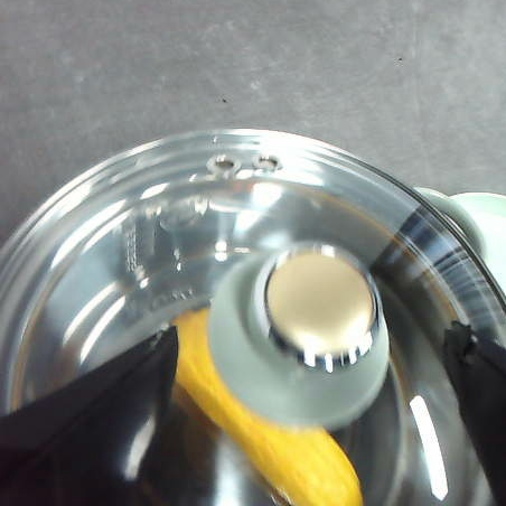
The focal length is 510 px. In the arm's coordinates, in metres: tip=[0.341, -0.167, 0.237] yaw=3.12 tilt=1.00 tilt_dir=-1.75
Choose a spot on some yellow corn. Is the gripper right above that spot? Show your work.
Yellow corn: at (272, 440)
Going straight down, the gripper lands at: (274, 409)
Gap right in the image ≈ 0.012 m
Gap up in the image ≈ 0.009 m, after correcting for the viewing angle (in raw pixels, the point is below the landing spot)
Image right, in the arm's axes = (cos(yaw), sin(yaw)) = (cos(3.12), sin(3.12)) = (-1.000, 0.022)
Image up, in the arm's axes = (-sin(yaw), cos(yaw)) = (-0.022, -1.000)
Move = gap right * image right + gap up * image up = 0.012 * (-1.000, 0.022) + 0.009 * (-0.022, -1.000) = (-0.012, -0.009) m
Target = tip + move = (0.341, -0.167) + (-0.012, -0.009) = (0.329, -0.176) m
Length of the move = sqrt((-0.012)^2 + (-0.009)^2) = 0.015 m
Lined up (within 0.02 m)? 0.015 < 0.02, so yes
